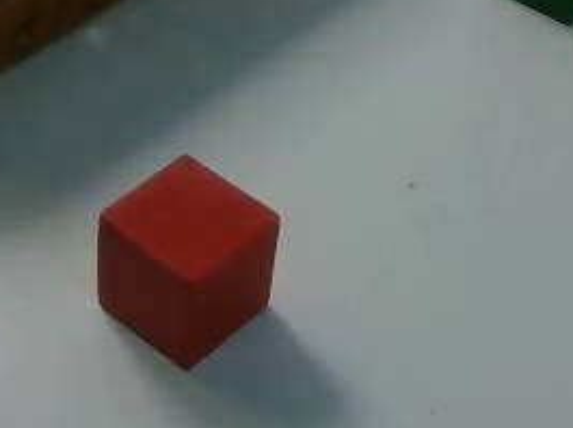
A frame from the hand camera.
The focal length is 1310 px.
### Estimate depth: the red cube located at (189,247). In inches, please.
about 18.7 inches

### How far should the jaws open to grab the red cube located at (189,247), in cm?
about 7.3 centimetres

